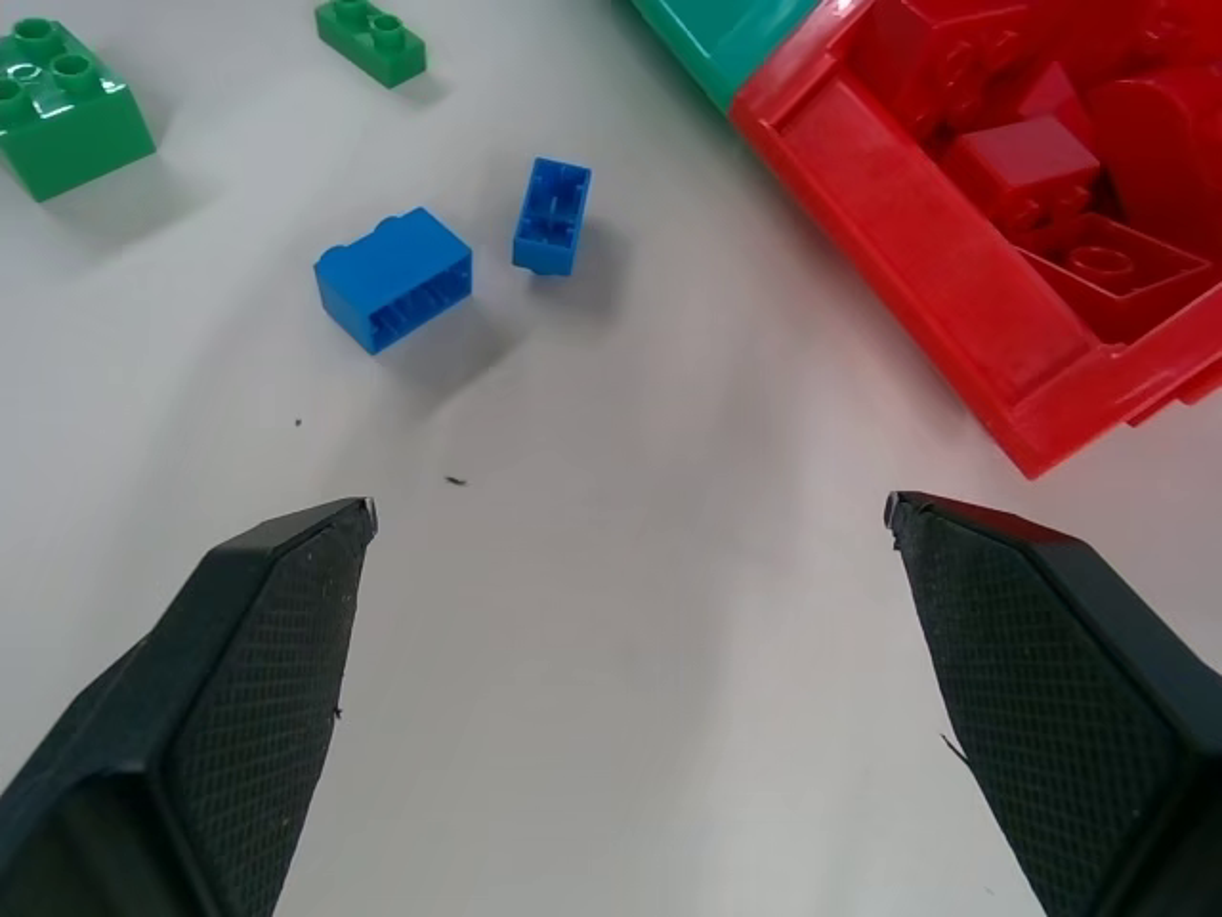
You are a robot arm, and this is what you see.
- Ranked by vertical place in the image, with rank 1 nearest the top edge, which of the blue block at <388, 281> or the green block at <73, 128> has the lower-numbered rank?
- the green block
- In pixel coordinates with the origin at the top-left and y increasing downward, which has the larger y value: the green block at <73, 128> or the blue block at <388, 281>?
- the blue block
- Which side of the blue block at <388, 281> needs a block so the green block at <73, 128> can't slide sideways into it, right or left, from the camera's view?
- left
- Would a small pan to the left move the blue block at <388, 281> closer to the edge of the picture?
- no
